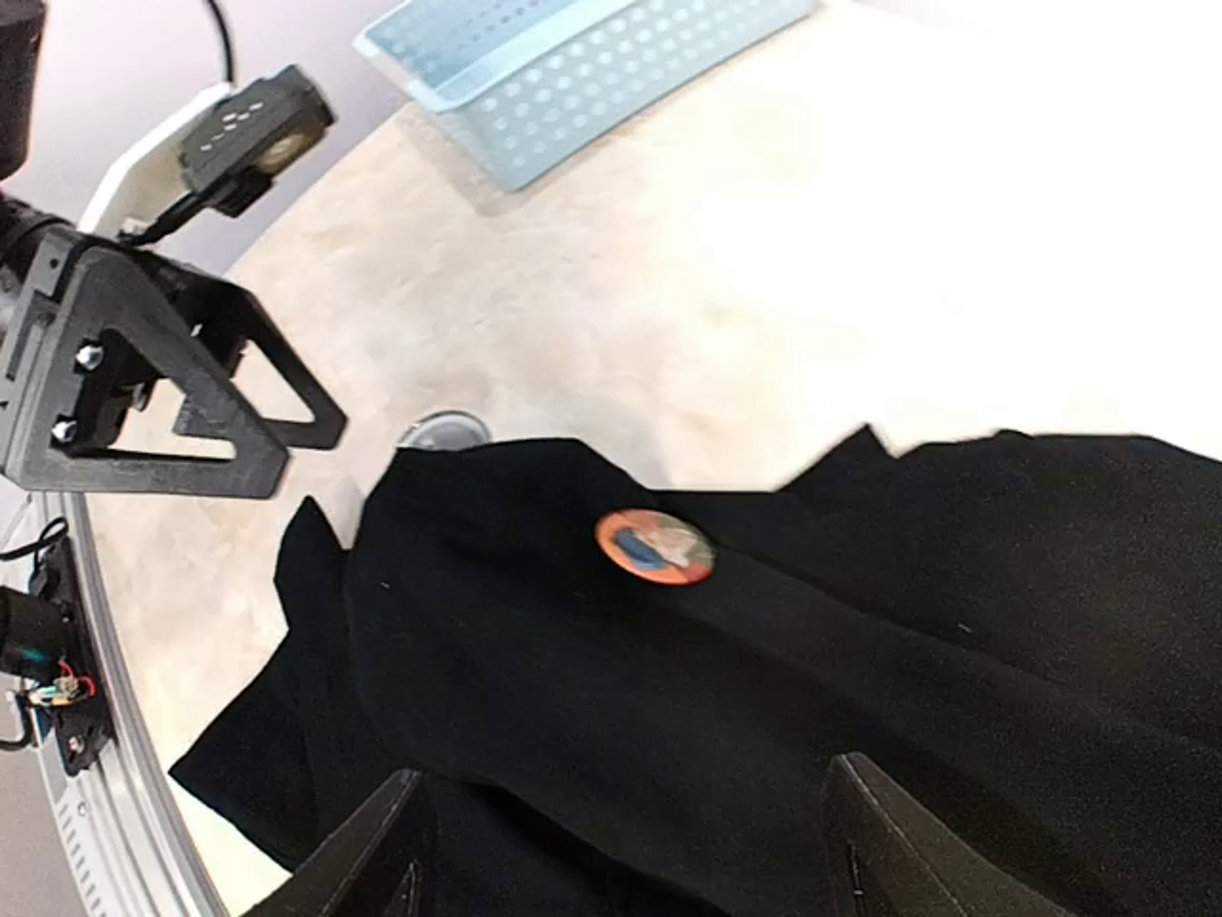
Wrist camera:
> in the image, relative to the garment located at x=986, y=616, is the light-blue basket located at x=524, y=81 left or right?
left
> With respect to the picture, does the pin head down or up to reach the light-blue basket located at x=524, y=81?
up
> Which side of the image would the garment located at x=986, y=616 move toward on its way to the pin, the left or the right?
left
> To reach where the garment located at x=986, y=616 sits, must the light-blue basket located at x=524, y=81 move closer to the camera or farther from the camera?
closer
> Moving the light-blue basket located at x=524, y=81 toward the garment located at x=986, y=616: up or down, as seen in the picture?
down
